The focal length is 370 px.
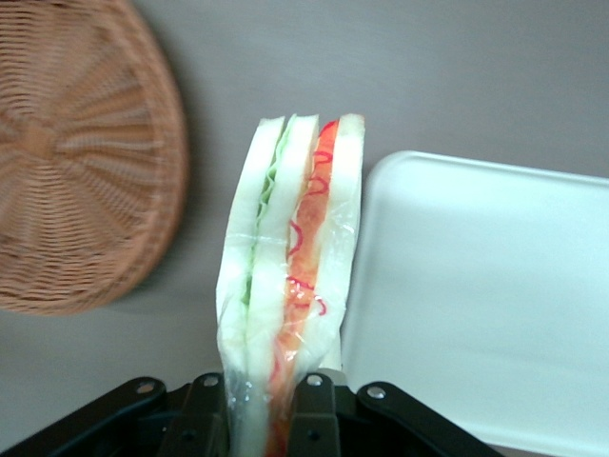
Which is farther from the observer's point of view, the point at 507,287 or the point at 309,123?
the point at 507,287

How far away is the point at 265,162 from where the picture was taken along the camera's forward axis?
0.494 ft

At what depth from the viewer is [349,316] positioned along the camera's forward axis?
13.67 inches

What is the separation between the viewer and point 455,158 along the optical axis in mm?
300

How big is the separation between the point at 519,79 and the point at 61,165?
0.385m

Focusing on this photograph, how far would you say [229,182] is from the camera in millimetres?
325

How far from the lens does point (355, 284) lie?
0.338 metres

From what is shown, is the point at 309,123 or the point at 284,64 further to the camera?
the point at 284,64

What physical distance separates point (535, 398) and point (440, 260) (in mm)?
169

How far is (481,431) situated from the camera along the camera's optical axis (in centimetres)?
36.6

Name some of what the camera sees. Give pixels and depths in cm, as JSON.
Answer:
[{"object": "sandwich", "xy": [290, 276], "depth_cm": 12.5}, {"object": "basket", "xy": [81, 162], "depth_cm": 31.8}, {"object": "tray", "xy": [484, 305], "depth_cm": 33.1}]

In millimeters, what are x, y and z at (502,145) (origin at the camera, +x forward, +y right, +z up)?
(296, 158, 71)

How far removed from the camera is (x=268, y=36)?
0.292m

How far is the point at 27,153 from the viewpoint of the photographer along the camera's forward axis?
0.322m

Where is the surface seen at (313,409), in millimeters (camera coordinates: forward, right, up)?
(99, 2, -48)

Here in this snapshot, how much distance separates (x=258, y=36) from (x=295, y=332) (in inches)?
10.21

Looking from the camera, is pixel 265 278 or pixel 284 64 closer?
pixel 265 278
